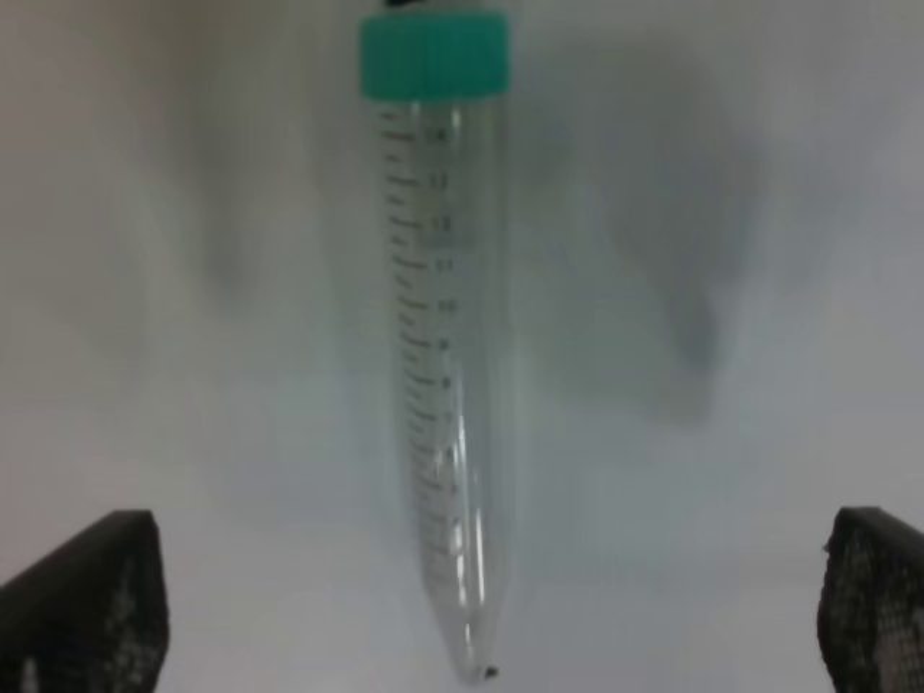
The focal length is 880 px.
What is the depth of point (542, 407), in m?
0.164
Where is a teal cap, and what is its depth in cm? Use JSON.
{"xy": [419, 57], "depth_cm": 13.3}
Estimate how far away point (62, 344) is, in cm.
16.0
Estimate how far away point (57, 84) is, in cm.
14.6
